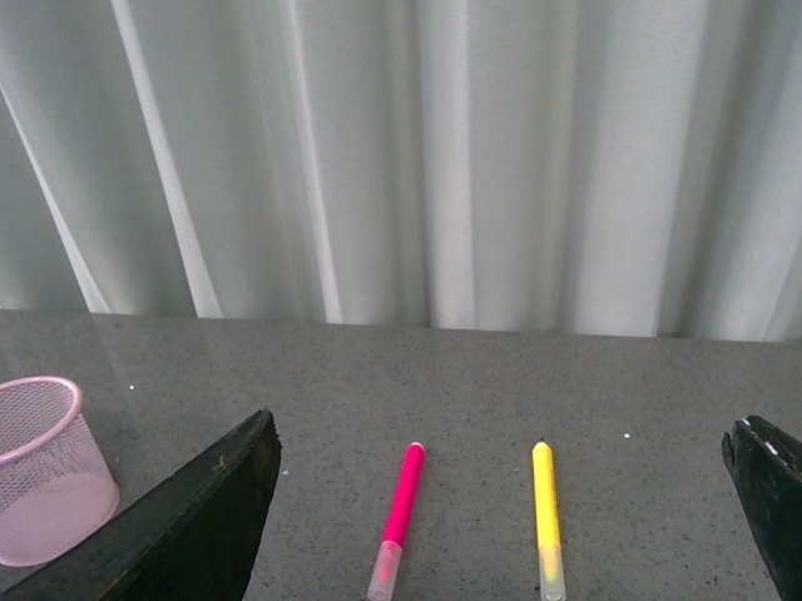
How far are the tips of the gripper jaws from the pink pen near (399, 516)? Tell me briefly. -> Distance is 13.1 in.
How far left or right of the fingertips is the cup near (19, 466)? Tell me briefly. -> 11.2 in to the left to line up with the cup near (19, 466).
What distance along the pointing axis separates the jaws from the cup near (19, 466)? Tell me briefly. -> Close to 6.8 in.
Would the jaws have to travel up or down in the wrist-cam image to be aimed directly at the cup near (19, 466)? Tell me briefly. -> That's a move down.
